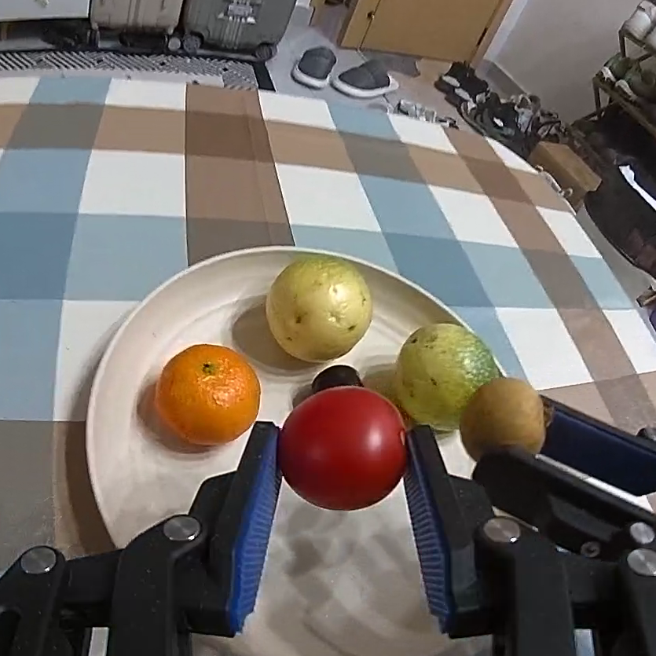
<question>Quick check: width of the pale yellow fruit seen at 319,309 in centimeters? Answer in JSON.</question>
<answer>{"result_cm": 4.8}</answer>
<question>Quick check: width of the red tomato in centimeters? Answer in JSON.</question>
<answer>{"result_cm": 3.2}</answer>
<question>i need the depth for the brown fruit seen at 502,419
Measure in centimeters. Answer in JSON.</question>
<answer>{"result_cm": 12.7}</answer>
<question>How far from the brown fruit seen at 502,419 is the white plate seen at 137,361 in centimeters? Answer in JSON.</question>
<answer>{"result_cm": 14.3}</answer>
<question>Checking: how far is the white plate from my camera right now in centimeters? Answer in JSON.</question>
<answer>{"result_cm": 18.8}</answer>
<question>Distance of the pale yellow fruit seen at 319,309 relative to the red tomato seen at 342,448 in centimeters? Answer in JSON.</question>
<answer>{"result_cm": 9.9}</answer>
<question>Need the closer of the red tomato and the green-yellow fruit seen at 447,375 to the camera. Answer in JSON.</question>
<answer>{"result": "red tomato"}</answer>
